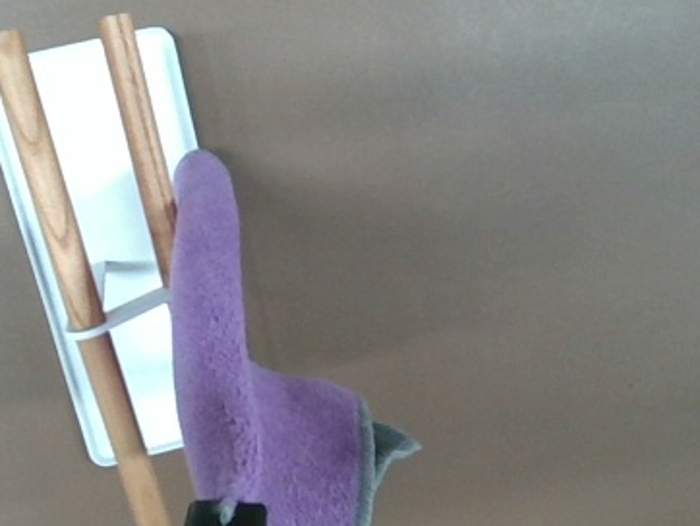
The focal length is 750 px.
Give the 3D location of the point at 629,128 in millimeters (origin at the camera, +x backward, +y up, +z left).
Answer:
(-491, 84, -173)

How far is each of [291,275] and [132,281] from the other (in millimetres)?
95

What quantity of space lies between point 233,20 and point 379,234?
0.496 feet

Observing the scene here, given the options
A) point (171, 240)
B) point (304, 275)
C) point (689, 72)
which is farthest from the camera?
point (689, 72)

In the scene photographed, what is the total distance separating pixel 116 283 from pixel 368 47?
0.20 m

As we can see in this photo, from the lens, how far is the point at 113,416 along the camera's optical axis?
1.009 feet

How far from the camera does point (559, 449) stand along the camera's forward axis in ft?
1.74

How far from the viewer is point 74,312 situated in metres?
0.29

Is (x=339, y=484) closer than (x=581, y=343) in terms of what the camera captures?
Yes

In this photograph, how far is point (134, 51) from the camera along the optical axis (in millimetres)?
306

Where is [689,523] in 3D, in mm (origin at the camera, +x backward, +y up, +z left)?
(-576, -194, -251)

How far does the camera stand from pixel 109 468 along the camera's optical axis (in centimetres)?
44.9

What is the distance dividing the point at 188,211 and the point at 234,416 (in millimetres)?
90

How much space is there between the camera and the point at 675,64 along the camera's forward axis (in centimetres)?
49.0

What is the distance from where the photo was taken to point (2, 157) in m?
0.39

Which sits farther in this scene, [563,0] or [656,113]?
[656,113]

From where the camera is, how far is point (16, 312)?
41.4 cm

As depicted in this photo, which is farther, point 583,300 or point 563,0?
point 583,300

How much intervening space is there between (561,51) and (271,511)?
37.7cm

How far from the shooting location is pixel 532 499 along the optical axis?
0.54m

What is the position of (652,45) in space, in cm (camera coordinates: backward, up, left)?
(-48.3, 13.3, -18.4)

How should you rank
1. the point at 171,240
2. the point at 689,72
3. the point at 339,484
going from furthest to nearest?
the point at 689,72 > the point at 171,240 > the point at 339,484

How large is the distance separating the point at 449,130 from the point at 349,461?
0.991 feet
